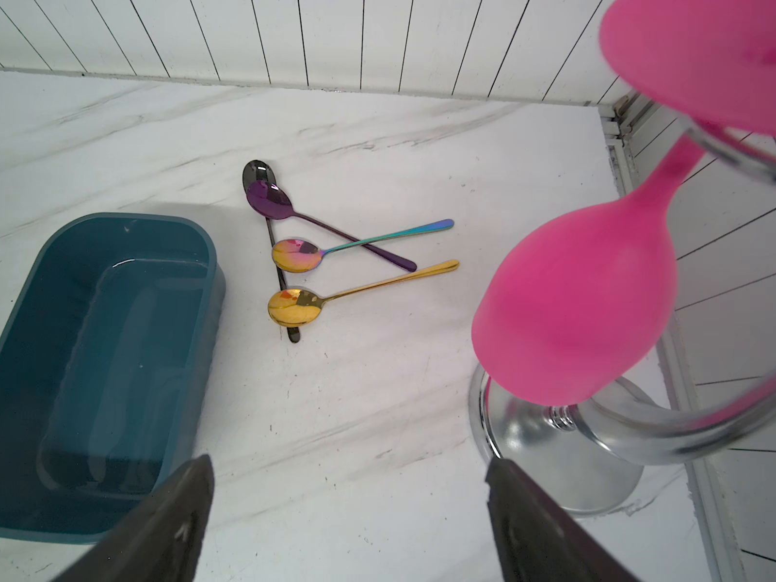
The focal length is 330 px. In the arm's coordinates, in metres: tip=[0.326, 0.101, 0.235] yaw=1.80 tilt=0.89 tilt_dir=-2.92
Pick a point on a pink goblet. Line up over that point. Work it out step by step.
Pink goblet: pixel (576, 302)
Spot straight below the gripper: (347, 459)
Error right in the image ≈ 0.099 m
Error up in the image ≈ 0.062 m
Image right, in the arm's axes = (cos(yaw), sin(yaw)) = (cos(1.80), sin(1.80)) = (-0.227, 0.974)
Image up, in the arm's axes = (-sin(yaw), cos(yaw)) = (-0.974, -0.227)
Move = error right × image right + error up × image up = 0.099 × (-0.227, 0.974) + 0.062 × (-0.974, -0.227) = (-0.083, 0.082) m
Goal = tip + move = (0.326, 0.101) + (-0.083, 0.082) = (0.243, 0.183) m
Distance to move = √((-0.083)² + 0.082²) = 0.117 m
Lined up before moving (within 0.02 m)? 0.117 ≥ 0.02, so no
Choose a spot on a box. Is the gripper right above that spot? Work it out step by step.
Box: pixel (98, 353)
Spot straight below the gripper: (347, 459)
Error right in the image ≈ -0.251 m
Error up in the image ≈ 0.087 m
Image right, in the arm's axes = (cos(yaw), sin(yaw)) = (cos(1.80), sin(1.80)) = (-0.227, 0.974)
Image up, in the arm's axes = (-sin(yaw), cos(yaw)) = (-0.974, -0.227)
Move = error right × image right + error up × image up = -0.251 × (-0.227, 0.974) + 0.087 × (-0.974, -0.227) = (-0.028, -0.264) m
Goal = tip + move = (0.326, 0.101) + (-0.028, -0.264) = (0.298, -0.163) m
Distance to move = √((-0.028)² + (-0.264)²) = 0.265 m
Lined up (within 0.02 m)? 0.265 ≥ 0.02, so no
